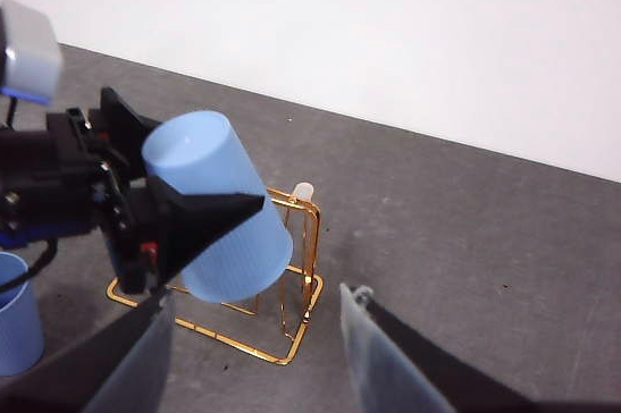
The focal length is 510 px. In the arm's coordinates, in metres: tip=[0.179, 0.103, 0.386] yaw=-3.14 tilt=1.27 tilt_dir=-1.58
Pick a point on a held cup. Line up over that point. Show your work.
Held cup: pixel (243, 253)
Where the gripper would land: below the image
Gap right in the image ≈ -0.009 m
Gap up in the image ≈ 0.166 m
Image right, in the arm's axes = (cos(yaw), sin(yaw)) = (cos(-3.14), sin(-3.14)) = (-1.000, -0.002)
Image up, in the arm's axes = (-sin(yaw), cos(yaw)) = (0.002, -1.000)
Move = gap right × image right + gap up × image up = -0.009 × (-1.000, -0.002) + 0.166 × (0.002, -1.000) = (0.009, -0.166) m
Goal = tip + move = (0.179, 0.103) + (0.009, -0.166) = (0.188, -0.063) m
Length of the move = √(0.009² + (-0.166)²) = 0.166 m
Lined up before moving (within 0.02 m)? 0.166 ≥ 0.02, so no
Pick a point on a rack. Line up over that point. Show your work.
Rack: pixel (286, 357)
Where the gripper would land: below the image
Gap right in the image ≈ 0.041 m
Gap up in the image ≈ 0.236 m
Image right, in the arm's axes = (cos(yaw), sin(yaw)) = (cos(-3.14), sin(-3.14)) = (-1.000, -0.002)
Image up, in the arm's axes = (-sin(yaw), cos(yaw)) = (0.002, -1.000)
Move = gap right × image right + gap up × image up = 0.041 × (-1.000, -0.002) + 0.236 × (0.002, -1.000) = (-0.041, -0.236) m
Goal = tip + move = (0.179, 0.103) + (-0.041, -0.236) = (0.138, -0.133) m
Length of the move = √((-0.041)² + (-0.236)²) = 0.240 m
Lined up before moving (within 0.02 m)? 0.240 ≥ 0.02, so no
